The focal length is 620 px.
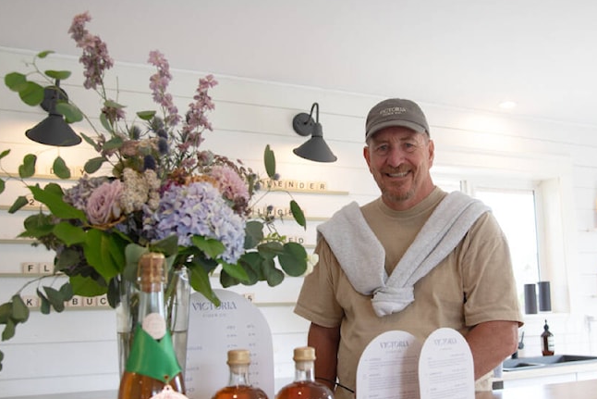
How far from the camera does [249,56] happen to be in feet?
11.0

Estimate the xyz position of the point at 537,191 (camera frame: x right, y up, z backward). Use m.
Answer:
(1.81, 0.07, -4.54)

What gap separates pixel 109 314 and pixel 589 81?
10.1 ft

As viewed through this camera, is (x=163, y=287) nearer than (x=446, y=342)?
Yes

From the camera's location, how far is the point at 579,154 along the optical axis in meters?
4.53

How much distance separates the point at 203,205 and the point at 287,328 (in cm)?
274

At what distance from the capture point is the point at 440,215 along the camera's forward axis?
5.25ft

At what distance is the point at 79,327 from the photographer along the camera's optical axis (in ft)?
10.3

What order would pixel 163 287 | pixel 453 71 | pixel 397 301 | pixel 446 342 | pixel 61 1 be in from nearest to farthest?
pixel 163 287 → pixel 446 342 → pixel 397 301 → pixel 61 1 → pixel 453 71

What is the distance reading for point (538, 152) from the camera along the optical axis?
4389 millimetres

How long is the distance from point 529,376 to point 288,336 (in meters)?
1.36

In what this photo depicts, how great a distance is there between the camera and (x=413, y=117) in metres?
1.66

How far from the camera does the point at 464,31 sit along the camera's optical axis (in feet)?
9.99

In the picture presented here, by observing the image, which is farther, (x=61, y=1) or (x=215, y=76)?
(x=215, y=76)

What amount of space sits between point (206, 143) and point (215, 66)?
1.41 ft

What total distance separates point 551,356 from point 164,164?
12.0ft

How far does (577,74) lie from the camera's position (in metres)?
3.59

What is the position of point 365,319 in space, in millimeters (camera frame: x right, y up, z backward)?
(179, -321, -1629)

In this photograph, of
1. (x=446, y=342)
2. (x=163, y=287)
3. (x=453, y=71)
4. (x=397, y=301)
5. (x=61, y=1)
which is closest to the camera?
(x=163, y=287)

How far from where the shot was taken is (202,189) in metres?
0.87

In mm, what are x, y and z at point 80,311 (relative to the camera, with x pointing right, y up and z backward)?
(-1076, -559, -3161)

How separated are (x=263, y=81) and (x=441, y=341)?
288cm

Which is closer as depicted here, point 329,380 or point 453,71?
point 329,380
